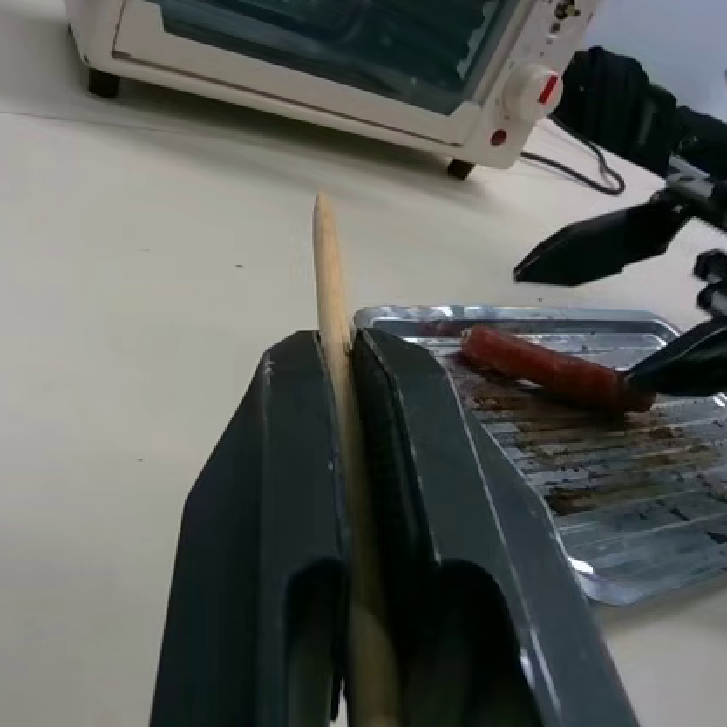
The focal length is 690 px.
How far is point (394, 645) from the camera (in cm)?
6.4
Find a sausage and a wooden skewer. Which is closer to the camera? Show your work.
Sausage: pixel (593, 386), depth ~ 27.2 cm
Wooden skewer: pixel (377, 701), depth ~ 6.2 cm
Compare the depths: 6.2 < 27.2
Answer: wooden skewer
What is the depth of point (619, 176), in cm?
80.8
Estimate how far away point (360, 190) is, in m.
0.446
